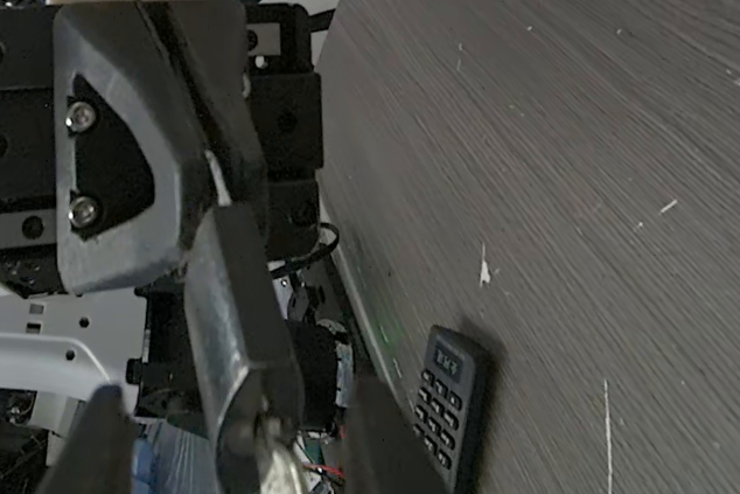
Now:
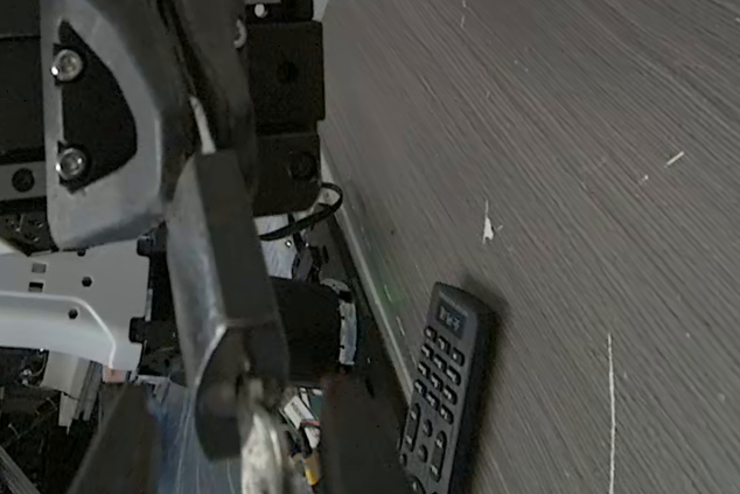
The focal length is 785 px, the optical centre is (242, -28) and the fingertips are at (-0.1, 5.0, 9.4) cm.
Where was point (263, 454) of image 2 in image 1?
[283, 489]
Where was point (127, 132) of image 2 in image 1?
[144, 183]
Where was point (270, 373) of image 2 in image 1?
[287, 412]
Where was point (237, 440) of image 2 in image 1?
[255, 477]
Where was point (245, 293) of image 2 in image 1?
[264, 337]
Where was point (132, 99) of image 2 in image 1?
[149, 153]
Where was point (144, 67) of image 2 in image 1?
[161, 122]
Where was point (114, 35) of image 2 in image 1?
[131, 91]
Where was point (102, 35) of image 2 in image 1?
[118, 90]
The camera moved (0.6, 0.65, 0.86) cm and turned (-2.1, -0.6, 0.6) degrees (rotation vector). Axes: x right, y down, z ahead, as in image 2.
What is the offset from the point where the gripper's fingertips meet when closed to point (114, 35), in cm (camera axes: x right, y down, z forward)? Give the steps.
Same point in image 1: (131, 91)
Lens distortion: small
With the camera's turn undone = (131, 91) rotated by (2.1, 0.6, -0.6) degrees = (141, 63)
Shift in y = 63 − 35 = 28 px
Pixels from centre = 63 − (-28) = 91 px
Depth = (focal length × move down − pixels from centre × move ahead) / shift = (785 × 0.65 − 91 × 0.86) / 28 = (510.25 − 78.26) / 28 = 431.99 / 28 = 15.4 cm
Right of the camera = (x − centre x) × depth / focal length = (114 − 242) × 15.4 / 785 = -2.5 cm
Down from the camera = (y − centre y) × depth / focal length = (35 − (-28)) × 15.4 / 785 = 1.2 cm
Offset = (right, down, depth) − fingertips = (-2.5, 1.2, 15.4) − (-0.1, 5.0, 9.4) = (-2.4, -3.8, 6.0) cm
Between the fingers? no
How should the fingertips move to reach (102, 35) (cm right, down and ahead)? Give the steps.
Same point in image 1: (118, 90)
Lens distortion: small
With the camera's turn undone = (118, 90) rotated by (2.1, 0.6, -0.6) degrees = (128, 62)
Shift in y = 62 − 35 = 27 px
Pixels from centre = 62 − (-28) = 90 px
Depth = (focal length × move down − pixels from centre × move ahead) / shift = (785 × 0.65 − 90 × 0.86) / 27 = (510.25 − 77.4) / 27 = 432.85 / 27 = 16.0 cm
Right of the camera = (x − centre x) × depth / focal length = (102 − 242) × 16.0 / 785 = -2.9 cm
Down from the camera = (y − centre y) × depth / focal length = (35 − (-28)) × 16.0 / 785 = 1.3 cm
Offset = (right, down, depth) − fingertips = (-2.9, 1.3, 16.0) − (-0.1, 5.0, 9.4) = (-2.8, -3.7, 6.6) cm
Between the fingers? no
